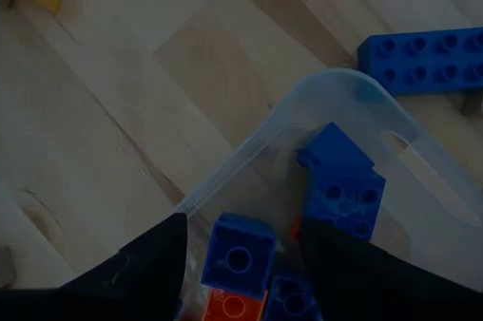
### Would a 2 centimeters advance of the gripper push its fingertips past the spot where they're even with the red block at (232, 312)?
No.

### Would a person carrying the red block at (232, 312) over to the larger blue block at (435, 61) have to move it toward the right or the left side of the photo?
Right.

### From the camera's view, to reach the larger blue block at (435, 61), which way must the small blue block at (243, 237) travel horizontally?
Right.

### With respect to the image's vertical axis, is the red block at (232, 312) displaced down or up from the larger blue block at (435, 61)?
Down.

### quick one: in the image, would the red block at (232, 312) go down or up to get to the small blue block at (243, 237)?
Up.

